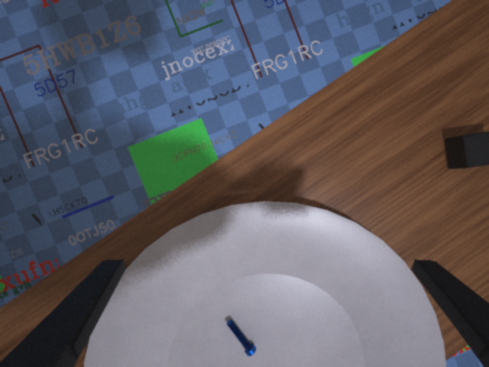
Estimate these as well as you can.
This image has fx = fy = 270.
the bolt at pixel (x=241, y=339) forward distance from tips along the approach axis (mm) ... 44
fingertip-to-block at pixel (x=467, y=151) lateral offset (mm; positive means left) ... -139
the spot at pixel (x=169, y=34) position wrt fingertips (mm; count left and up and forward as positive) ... (60, 79, 139)
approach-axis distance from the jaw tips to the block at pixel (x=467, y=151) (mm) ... 94
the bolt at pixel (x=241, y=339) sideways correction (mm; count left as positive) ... 11
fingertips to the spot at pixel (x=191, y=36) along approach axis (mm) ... 139
